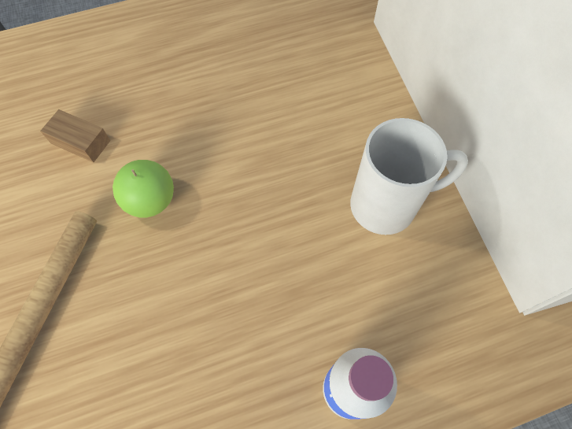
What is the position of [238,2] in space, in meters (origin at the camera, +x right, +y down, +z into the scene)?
(-0.068, -0.305, 0.652)

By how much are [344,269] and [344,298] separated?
0.031 metres

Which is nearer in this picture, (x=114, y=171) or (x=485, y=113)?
(x=485, y=113)

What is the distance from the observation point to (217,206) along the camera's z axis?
51.7 cm

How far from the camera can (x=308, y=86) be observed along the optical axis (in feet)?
1.929

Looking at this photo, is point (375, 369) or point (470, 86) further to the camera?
point (470, 86)

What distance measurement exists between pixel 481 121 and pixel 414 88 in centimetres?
14.3

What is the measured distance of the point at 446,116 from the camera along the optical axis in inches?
19.98

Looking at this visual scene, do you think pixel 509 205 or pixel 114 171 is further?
pixel 114 171

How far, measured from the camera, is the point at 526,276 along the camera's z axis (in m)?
0.437

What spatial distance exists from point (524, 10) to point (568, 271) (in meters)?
0.213

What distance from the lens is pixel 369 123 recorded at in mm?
564

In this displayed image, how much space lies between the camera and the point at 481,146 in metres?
0.455

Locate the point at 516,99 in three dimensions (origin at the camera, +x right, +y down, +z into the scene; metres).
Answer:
(0.196, -0.098, 0.387)

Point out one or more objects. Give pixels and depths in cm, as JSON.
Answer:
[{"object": "block", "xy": [75, 135], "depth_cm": 52.6}, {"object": "bottle", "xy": [360, 385], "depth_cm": 32.0}, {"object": "mug", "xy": [403, 163], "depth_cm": 49.2}]

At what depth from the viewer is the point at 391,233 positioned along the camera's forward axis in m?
0.499

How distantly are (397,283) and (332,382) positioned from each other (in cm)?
15.9

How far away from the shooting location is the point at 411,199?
42.5cm
